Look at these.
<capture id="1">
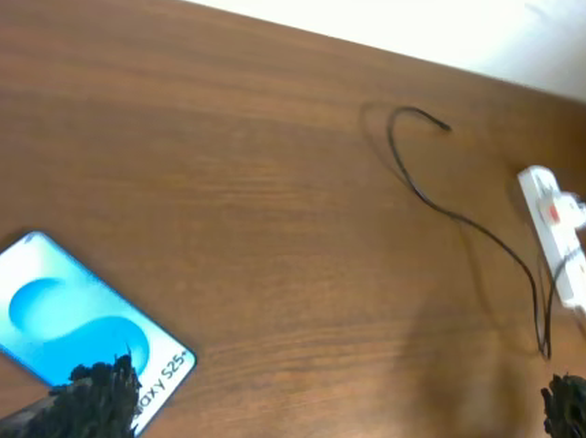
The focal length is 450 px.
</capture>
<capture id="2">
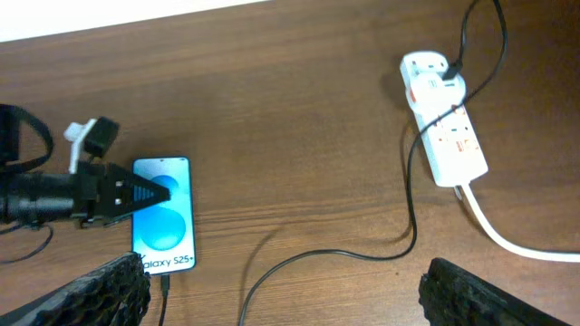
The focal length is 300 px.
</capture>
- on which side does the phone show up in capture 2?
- Left.
